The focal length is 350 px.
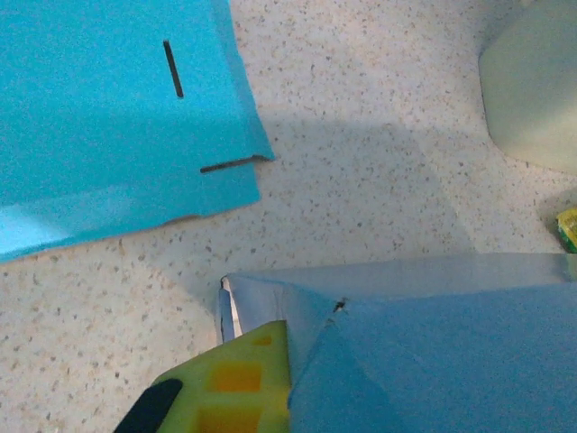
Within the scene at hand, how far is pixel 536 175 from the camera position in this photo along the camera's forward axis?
29.8 centimetres

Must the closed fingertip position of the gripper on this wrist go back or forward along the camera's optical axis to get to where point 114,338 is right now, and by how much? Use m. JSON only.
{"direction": "forward", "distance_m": 0.080}

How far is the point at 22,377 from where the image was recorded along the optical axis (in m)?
0.16

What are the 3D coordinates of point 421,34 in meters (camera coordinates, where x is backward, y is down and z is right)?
(-0.316, -0.165, 0.121)

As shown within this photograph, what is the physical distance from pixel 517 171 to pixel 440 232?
0.11 m

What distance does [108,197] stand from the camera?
0.593 ft

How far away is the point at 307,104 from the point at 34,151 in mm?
169

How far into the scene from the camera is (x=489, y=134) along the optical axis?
0.975 feet

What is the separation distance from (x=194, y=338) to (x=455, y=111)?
26.9cm

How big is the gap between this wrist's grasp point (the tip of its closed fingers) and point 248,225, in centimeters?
12.5

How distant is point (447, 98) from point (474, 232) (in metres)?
0.12

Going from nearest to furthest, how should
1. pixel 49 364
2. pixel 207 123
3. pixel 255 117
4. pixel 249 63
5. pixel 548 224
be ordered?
1. pixel 49 364
2. pixel 207 123
3. pixel 255 117
4. pixel 249 63
5. pixel 548 224

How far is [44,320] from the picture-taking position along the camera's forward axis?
16.8 cm

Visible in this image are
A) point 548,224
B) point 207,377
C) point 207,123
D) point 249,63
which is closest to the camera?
point 207,377

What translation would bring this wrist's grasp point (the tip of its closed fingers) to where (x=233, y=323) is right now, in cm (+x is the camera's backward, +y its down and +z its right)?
(-9.3, 2.3, -3.1)

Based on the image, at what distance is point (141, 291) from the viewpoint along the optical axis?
18.4cm

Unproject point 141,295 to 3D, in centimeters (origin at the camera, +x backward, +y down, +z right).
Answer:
(-18.3, 4.2, -7.7)

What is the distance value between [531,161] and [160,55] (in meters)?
0.30

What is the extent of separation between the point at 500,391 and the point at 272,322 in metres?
0.05

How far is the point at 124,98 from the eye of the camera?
0.19 metres

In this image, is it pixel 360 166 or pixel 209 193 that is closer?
pixel 209 193

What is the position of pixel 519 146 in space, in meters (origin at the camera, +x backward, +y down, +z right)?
(-0.284, -0.057, 0.189)

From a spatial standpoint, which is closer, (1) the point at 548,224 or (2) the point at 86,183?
(2) the point at 86,183

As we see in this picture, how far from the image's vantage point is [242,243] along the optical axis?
20.7 cm

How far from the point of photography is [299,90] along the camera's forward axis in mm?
256

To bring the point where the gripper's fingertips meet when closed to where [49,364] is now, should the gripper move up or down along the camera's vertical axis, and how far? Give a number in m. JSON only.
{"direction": "down", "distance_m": 0.035}

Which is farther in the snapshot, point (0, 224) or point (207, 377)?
point (0, 224)
